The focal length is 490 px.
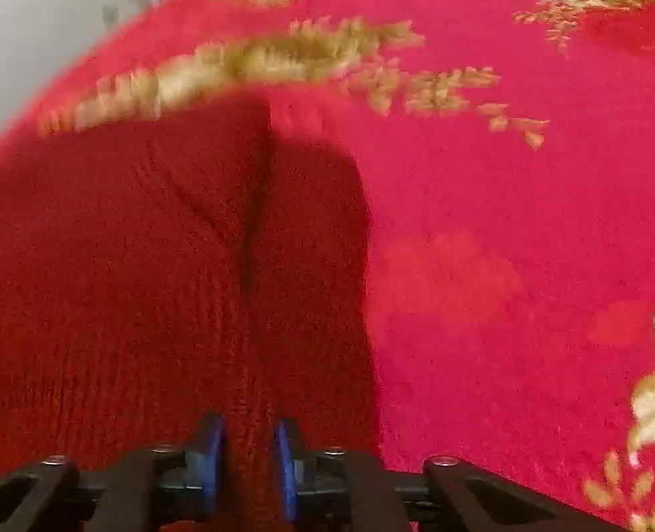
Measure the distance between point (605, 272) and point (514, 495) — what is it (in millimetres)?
211

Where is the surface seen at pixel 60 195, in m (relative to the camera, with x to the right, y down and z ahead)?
(-0.144, -0.042, 0.245)

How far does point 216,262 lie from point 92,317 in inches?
2.27

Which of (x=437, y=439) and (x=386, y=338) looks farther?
(x=386, y=338)

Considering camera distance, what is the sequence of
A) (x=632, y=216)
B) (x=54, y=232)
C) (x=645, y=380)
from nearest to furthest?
(x=645, y=380), (x=54, y=232), (x=632, y=216)

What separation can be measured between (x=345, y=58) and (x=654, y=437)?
0.454 m

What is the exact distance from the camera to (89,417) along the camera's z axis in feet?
0.525

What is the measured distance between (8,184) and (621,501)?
0.373m

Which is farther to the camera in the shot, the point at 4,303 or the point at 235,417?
the point at 4,303

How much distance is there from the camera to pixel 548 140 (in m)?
0.337

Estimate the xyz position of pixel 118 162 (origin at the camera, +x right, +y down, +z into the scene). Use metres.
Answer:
(-0.114, -0.059, 0.256)

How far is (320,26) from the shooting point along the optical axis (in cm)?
59.6

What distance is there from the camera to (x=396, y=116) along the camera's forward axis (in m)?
0.397

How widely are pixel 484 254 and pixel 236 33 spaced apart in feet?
1.793

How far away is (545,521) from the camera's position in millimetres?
64

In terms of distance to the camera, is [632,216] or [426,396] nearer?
[426,396]

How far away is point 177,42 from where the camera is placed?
70.5 centimetres

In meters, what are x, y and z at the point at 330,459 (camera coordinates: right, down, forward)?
(0.001, 0.039, 0.096)

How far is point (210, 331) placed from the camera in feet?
0.584

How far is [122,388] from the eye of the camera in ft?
0.555

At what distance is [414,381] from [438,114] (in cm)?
24.2

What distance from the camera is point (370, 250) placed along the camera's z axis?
0.962 ft

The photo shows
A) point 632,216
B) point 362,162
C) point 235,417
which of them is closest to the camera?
point 235,417
